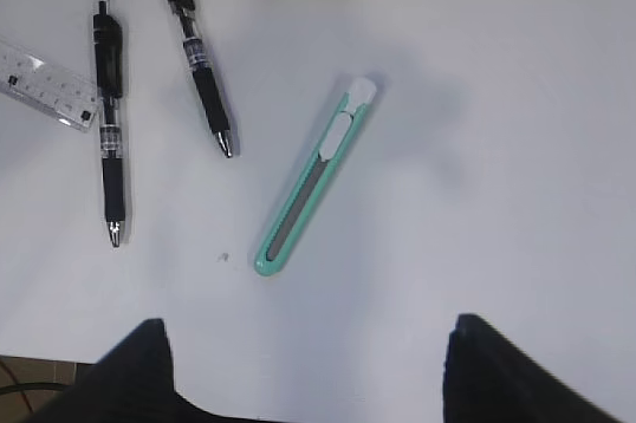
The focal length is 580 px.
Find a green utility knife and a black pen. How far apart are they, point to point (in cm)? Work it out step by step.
Green utility knife: at (276, 251), depth: about 33.9 cm
Black pen: at (205, 79), depth: about 33.9 cm
Gap across the image: about 10.8 cm
Depth gap = 33.9 - 33.9 = 0.0 cm
Distance = sqrt(gap across the image^2 + depth gap^2) = sqrt(10.8^2 + 0.0^2) = 10.8 cm
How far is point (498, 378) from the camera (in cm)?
9.1
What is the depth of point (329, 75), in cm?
33.9
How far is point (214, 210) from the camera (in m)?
0.352
